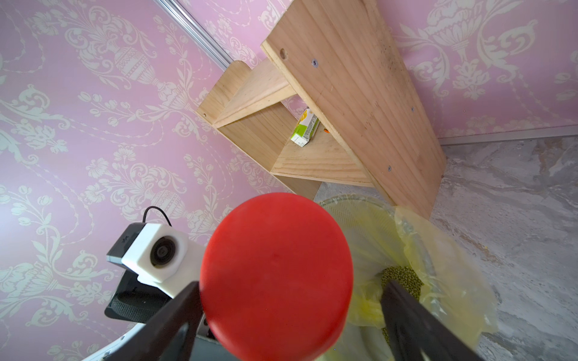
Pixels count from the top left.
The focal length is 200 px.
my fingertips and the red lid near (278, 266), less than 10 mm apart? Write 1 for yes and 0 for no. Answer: 0
